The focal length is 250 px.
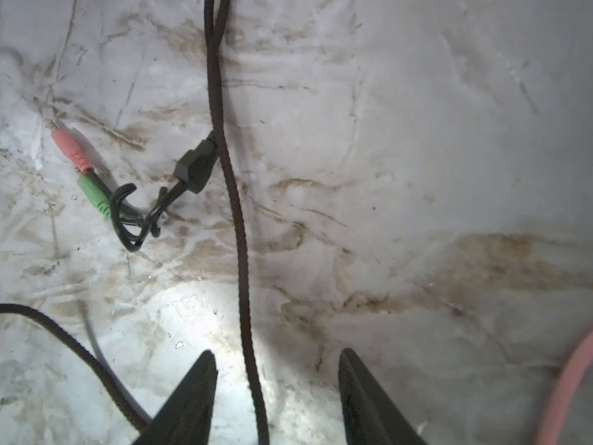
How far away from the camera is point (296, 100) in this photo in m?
0.118

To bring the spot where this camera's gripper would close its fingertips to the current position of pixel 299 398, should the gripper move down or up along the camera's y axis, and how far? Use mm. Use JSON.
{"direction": "down", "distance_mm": 24}

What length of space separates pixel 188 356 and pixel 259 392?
0.040 metres

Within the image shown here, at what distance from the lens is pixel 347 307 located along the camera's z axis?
0.110 metres

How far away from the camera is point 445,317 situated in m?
0.104

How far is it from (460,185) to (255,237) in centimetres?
8.8

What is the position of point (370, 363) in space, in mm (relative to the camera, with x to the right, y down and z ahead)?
(31, 55, 108)

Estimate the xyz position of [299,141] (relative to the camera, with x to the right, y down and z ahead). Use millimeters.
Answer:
(1, -35, 117)

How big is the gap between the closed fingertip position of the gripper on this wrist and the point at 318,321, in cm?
2.6

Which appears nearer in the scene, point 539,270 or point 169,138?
point 539,270

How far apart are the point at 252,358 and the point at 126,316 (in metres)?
0.073

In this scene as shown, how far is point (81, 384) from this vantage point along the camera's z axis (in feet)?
0.436

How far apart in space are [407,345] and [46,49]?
0.258 metres

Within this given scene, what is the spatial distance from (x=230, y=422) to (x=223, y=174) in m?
0.111

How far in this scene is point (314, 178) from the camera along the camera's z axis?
0.115 metres

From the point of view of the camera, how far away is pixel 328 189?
114 mm

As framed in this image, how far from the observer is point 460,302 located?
10.3 cm

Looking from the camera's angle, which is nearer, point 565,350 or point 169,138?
point 565,350

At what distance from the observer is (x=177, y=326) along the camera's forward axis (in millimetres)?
124

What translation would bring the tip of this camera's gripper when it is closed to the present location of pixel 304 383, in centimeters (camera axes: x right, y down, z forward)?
(1.1, 1.7, 1.8)

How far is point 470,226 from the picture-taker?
0.104 m

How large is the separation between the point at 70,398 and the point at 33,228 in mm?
98

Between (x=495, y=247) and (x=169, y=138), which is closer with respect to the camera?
(x=495, y=247)

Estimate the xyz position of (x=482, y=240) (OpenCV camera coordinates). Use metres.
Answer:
(0.072, 0.006, 0.103)

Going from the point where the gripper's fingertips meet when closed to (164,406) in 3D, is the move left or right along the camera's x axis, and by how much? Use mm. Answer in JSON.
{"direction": "left", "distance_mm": 27}
